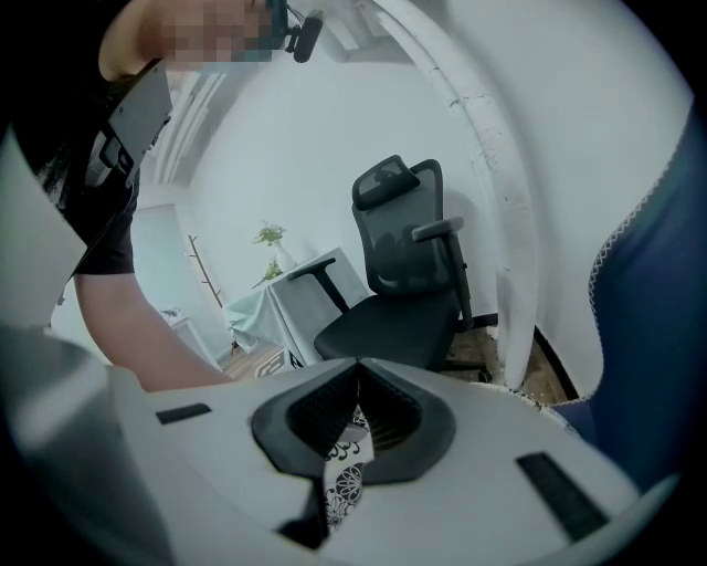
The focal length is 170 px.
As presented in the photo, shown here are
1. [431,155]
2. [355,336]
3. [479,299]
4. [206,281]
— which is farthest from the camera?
[206,281]

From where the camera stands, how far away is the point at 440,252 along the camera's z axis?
653 millimetres

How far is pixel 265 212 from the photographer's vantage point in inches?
51.23

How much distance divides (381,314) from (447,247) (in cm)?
40.7

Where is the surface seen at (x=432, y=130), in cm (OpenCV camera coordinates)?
(40.5, -78.9, 66.3)

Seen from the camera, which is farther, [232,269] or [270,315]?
[232,269]

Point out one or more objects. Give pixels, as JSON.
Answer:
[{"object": "printed cushion", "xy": [344, 482]}]

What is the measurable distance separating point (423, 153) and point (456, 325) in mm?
862

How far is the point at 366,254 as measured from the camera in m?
0.921

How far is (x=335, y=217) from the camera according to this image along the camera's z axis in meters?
1.070

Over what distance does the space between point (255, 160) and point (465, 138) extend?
5.163 ft

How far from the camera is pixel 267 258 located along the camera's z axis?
4.862 feet

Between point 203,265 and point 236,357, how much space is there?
67.04 inches

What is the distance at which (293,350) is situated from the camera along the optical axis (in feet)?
2.073

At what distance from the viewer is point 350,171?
3.023 ft

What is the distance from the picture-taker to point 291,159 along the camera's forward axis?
40.79 inches

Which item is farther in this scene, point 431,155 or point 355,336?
point 431,155

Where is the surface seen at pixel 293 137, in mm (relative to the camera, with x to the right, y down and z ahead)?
(-461, -1044, 963)
